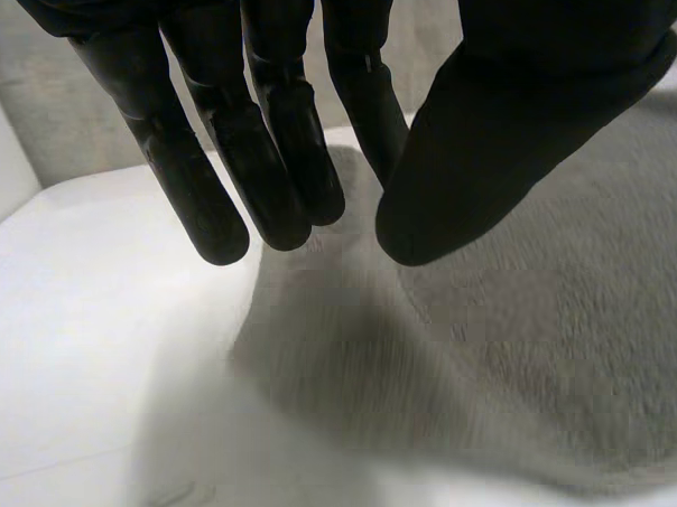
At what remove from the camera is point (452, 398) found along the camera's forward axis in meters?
0.18

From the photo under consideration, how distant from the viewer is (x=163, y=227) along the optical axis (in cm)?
40.2

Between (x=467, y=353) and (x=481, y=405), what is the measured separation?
31 mm

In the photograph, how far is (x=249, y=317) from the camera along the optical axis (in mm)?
256

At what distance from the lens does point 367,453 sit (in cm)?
16.4

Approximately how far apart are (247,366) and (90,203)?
39.4 centimetres

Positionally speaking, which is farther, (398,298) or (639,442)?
(398,298)

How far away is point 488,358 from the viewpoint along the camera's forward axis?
0.20m

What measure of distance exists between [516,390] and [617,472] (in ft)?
0.15

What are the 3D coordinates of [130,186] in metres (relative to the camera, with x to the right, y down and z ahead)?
(-0.258, -0.083, 0.546)

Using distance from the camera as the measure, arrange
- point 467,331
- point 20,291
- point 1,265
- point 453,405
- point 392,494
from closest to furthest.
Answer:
point 392,494 → point 453,405 → point 467,331 → point 20,291 → point 1,265

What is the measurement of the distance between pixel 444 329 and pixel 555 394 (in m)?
0.06

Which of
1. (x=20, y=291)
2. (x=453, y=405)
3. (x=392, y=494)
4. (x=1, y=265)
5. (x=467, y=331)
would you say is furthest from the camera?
(x=1, y=265)

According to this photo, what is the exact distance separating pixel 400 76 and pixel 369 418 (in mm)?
596

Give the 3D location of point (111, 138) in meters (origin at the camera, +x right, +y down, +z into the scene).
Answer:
(-0.323, -0.164, 0.626)

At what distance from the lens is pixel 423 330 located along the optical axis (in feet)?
0.73

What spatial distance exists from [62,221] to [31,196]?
18.1cm

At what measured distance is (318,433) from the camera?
0.576 feet

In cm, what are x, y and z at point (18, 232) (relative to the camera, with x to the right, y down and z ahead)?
(-33.4, -2.2, 45.9)

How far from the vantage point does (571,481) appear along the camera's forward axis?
5.69 inches

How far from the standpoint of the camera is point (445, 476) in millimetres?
152

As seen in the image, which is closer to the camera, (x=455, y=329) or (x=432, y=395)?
(x=432, y=395)

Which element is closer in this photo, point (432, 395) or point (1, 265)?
point (432, 395)
